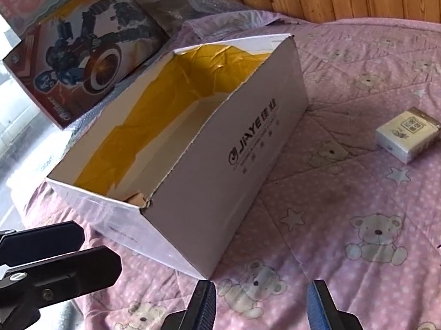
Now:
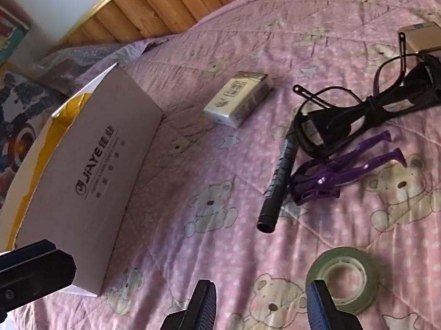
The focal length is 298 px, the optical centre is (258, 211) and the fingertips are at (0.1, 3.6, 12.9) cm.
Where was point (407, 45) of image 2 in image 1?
out of view
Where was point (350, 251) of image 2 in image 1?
out of view
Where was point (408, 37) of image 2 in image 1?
out of view
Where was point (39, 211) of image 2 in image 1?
[189, 168]
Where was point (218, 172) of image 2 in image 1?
[386, 204]
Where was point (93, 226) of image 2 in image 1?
[231, 202]
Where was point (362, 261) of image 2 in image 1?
out of view
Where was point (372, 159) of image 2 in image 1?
out of view
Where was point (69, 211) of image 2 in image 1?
[215, 178]
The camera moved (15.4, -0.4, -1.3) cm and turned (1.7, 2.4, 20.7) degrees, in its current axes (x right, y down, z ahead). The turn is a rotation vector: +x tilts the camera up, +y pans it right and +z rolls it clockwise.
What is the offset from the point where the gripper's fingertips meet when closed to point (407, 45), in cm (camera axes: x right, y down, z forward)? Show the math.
Same point in image 1: out of view, so can't triangulate
Estimated depth ≈ 22.4 cm
Right of the camera ≈ 14.2 cm
Down from the camera ≈ -15.8 cm
Offset = (right, down, depth) − fingertips = (14.2, -15.8, 22.4) − (0.1, 3.6, 12.9) = (14.1, -19.4, 9.5) cm
Is that point where the fingertips would close? no
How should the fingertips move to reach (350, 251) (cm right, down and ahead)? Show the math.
Same point in image 1: out of view, so can't triangulate
Estimated depth ≈ 19.2 cm
Right of the camera ≈ 6.2 cm
Down from the camera ≈ 2.7 cm
Offset = (right, down, depth) − fingertips = (6.2, 2.7, 19.2) − (0.1, 3.6, 12.9) = (6.1, -0.9, 6.3) cm
Is that point where the fingertips would close? no
